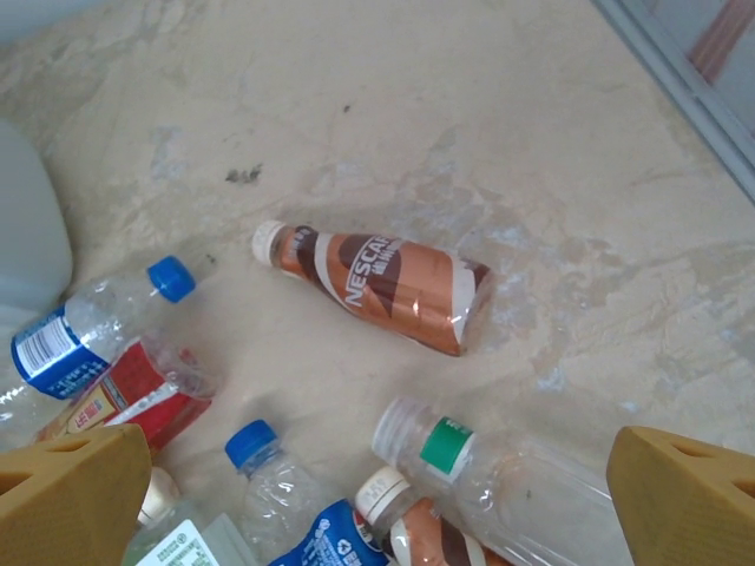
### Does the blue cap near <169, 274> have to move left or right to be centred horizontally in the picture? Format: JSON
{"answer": "right"}

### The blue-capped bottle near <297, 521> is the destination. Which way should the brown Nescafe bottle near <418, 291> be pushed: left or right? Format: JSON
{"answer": "left"}

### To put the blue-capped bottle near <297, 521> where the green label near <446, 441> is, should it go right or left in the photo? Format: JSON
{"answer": "right"}

